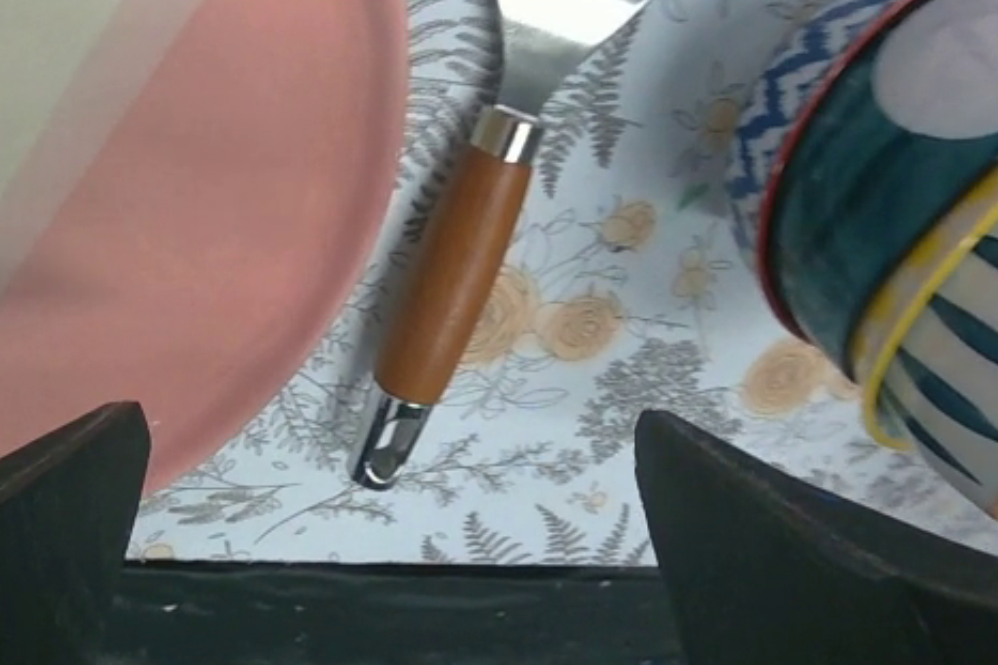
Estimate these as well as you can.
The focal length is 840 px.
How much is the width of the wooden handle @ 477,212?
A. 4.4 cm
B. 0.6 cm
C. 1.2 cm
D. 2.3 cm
D
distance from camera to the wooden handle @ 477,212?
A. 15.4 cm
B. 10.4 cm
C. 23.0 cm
C
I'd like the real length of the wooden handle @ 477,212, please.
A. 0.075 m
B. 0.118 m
A
